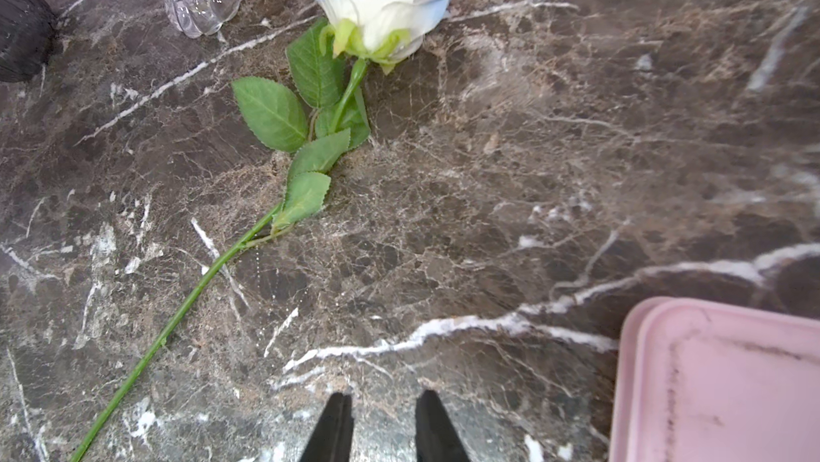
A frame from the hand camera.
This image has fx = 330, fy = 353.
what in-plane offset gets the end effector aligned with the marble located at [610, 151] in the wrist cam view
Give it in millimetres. 120mm to the right and 41mm up
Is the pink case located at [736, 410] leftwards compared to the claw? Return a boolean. false
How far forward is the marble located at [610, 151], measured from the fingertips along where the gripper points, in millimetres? 109mm
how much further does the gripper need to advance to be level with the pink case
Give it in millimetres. 17mm
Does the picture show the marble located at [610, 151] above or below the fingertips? above
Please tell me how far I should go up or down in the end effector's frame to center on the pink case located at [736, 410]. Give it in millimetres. 22mm down
